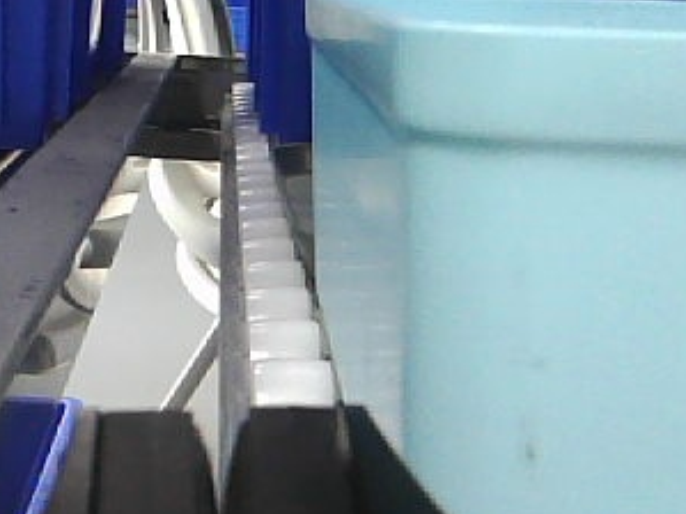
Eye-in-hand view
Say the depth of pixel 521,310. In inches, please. 8.2 in
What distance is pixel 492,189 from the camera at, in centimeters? 20.1 cm
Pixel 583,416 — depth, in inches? 8.6 in
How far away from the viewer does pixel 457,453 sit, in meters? 0.218 m
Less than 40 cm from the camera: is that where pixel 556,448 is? Yes
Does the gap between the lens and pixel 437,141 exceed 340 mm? No
